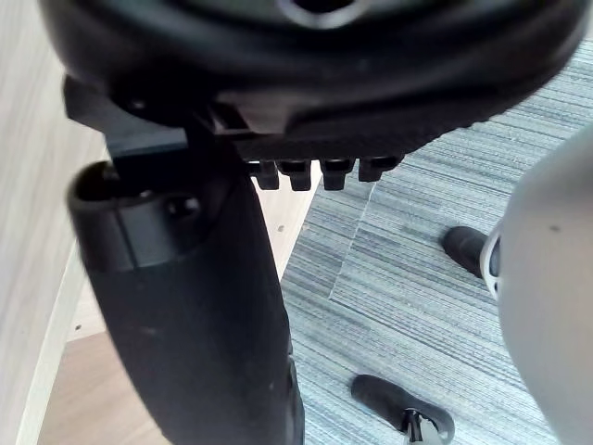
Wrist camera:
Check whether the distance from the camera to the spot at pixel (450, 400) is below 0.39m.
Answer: no
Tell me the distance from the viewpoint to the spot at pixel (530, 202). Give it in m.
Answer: That's 0.089m.
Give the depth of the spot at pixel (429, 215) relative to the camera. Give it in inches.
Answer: It's 22.0in away.
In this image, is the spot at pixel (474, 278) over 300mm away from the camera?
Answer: yes
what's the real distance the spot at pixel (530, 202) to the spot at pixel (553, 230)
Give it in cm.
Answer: 1.1cm
